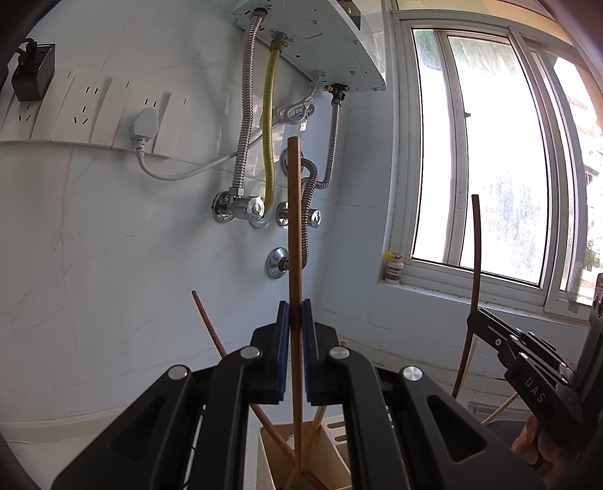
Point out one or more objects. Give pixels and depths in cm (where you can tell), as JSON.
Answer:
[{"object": "small jar", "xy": [394, 267], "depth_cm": 56.4}, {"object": "beige utensil holder", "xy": [270, 448], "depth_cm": 14.5}, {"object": "light brown chopstick", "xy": [295, 225], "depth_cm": 12.1}, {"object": "window", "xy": [482, 158]}]

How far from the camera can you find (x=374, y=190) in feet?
1.85

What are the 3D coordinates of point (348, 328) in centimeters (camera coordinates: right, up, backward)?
(14.0, -21.3, -61.9)

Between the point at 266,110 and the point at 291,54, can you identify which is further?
the point at 291,54

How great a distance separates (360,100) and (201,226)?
1.915 ft

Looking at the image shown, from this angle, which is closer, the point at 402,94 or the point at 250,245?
the point at 250,245

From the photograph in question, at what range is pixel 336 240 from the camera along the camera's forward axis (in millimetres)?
633

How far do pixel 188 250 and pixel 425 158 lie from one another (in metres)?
0.65

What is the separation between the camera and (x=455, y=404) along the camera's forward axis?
0.154 feet

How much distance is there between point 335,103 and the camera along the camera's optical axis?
426mm

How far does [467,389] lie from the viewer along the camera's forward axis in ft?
1.30

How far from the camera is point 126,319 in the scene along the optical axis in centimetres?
23.6

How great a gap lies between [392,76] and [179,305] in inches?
30.72

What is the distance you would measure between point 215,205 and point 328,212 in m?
0.35

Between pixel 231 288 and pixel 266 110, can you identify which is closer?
pixel 266 110

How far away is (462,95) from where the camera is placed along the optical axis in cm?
47.7

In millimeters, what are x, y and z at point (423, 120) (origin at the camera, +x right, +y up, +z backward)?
(385, 408, -552)

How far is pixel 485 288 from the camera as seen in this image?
0.46 meters
